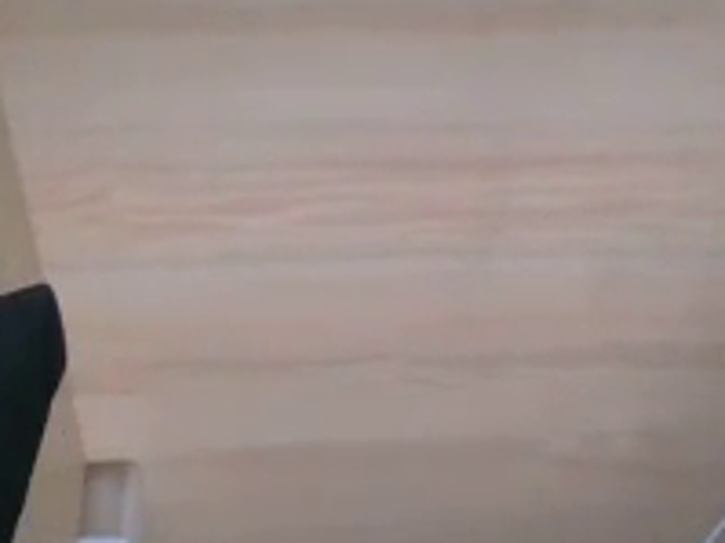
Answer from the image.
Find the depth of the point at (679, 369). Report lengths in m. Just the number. 1.020
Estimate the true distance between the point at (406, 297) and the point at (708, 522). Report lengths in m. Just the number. 0.438
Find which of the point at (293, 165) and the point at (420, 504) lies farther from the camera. point at (420, 504)
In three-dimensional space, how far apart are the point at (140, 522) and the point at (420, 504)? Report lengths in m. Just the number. 0.253
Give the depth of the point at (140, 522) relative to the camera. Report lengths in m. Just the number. 1.031
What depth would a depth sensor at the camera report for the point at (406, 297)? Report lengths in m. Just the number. 0.942
